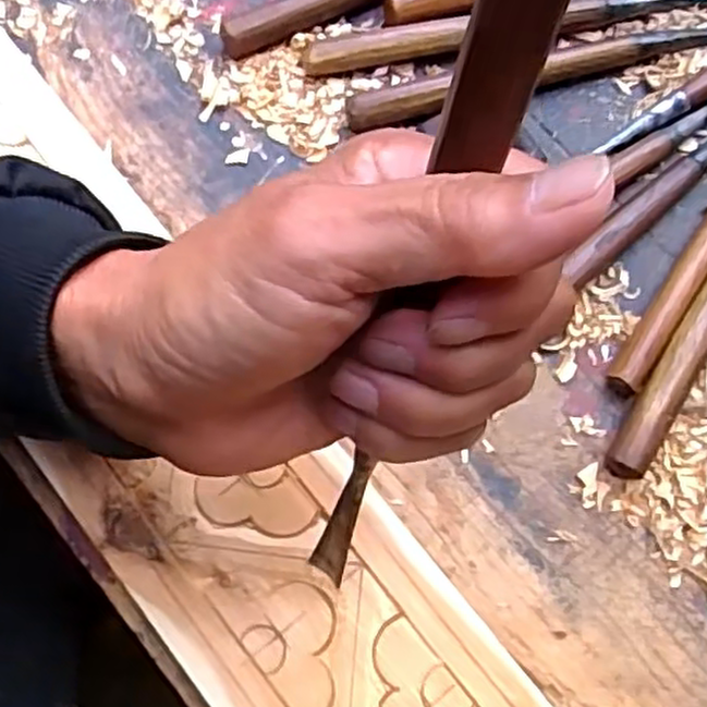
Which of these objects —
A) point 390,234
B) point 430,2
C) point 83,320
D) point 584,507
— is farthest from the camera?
point 430,2

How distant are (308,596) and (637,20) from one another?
0.328 m

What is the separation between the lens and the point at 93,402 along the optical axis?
219mm

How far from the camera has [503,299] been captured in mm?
180

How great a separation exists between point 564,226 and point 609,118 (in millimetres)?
275

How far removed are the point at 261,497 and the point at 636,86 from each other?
0.277 metres

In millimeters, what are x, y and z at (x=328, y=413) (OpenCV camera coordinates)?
(-7, 17, 226)

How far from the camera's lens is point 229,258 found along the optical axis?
17.9 cm

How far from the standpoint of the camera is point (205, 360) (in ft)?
0.616

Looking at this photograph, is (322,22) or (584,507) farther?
(322,22)

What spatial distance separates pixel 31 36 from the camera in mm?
416

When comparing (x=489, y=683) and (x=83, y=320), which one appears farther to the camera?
(x=489, y=683)

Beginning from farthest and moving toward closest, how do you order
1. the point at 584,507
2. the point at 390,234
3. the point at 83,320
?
the point at 584,507, the point at 83,320, the point at 390,234

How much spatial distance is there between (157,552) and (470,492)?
0.131 m

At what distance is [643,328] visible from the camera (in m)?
0.359

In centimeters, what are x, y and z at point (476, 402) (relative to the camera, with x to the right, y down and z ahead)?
(3.2, 1.3, 20.9)

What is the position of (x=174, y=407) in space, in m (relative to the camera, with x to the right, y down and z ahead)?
(-0.045, 0.014, 0.205)

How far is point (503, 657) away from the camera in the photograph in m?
0.304

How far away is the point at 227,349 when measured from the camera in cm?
18.5

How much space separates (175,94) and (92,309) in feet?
0.768

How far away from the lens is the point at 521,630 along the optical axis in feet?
1.086

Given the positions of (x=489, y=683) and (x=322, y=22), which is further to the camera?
(x=322, y=22)

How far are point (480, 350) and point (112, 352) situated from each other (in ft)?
0.299
